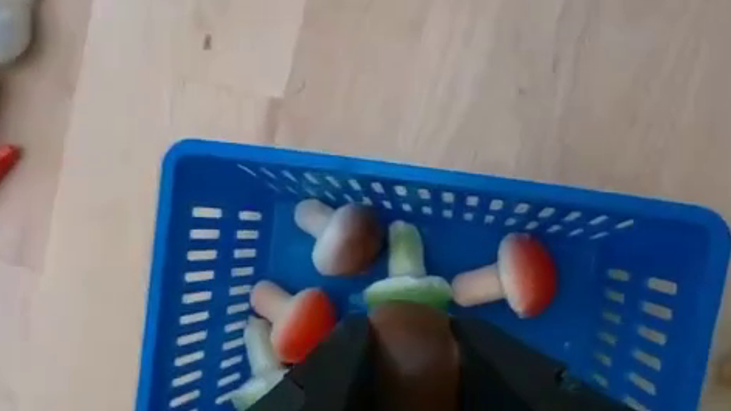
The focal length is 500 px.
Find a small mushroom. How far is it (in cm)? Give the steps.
Location: (346, 230)
Endpoints: (313, 237), (381, 237)
Span in the image = 381 - 313 = 68 px
Physical span ≈ 2.4 cm
Depth = focal length * physical span / span in the image = 500 * 2.4 / 68 = 17.6 cm
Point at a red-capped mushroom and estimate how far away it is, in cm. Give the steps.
Location: (301, 315)
Endpoints: (273, 325), (327, 298)
Span in the image = sqrt((327 - 273)^2 + (325 - 298)^2) = 60 px
Physical span ≈ 2.1 cm
Depth = focal length * physical span / span in the image = 500 * 2.1 / 60 = 17.5 cm
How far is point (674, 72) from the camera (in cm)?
17.3
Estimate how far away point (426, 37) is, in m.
0.19
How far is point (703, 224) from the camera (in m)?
0.12
